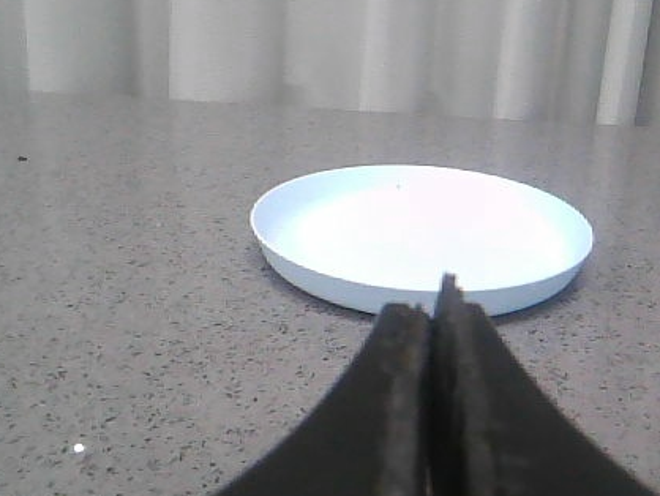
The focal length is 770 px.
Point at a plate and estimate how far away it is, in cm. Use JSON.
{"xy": [365, 239], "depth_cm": 43.4}
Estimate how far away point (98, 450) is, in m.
0.252
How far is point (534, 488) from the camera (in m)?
0.067
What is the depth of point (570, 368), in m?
0.318
